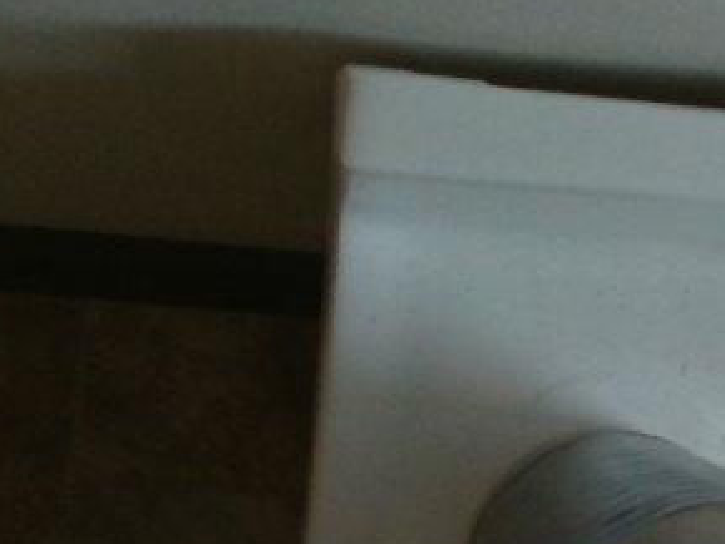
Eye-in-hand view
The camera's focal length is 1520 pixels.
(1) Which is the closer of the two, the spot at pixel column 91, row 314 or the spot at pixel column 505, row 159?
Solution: the spot at pixel column 505, row 159
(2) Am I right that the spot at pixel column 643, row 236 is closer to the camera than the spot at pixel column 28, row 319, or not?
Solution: yes
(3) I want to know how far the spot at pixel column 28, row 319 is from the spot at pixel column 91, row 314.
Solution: 0.05 metres
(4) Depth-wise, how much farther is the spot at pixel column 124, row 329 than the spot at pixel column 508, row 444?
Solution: 0.87 metres
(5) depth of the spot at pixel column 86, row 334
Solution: 1.21 metres
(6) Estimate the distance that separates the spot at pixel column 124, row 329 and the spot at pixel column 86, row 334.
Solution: 0.03 metres
